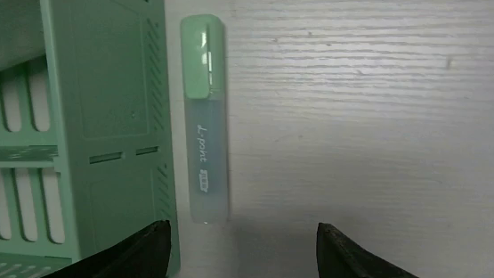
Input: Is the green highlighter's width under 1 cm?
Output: No.
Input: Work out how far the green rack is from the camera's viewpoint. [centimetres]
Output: 14.8 cm.
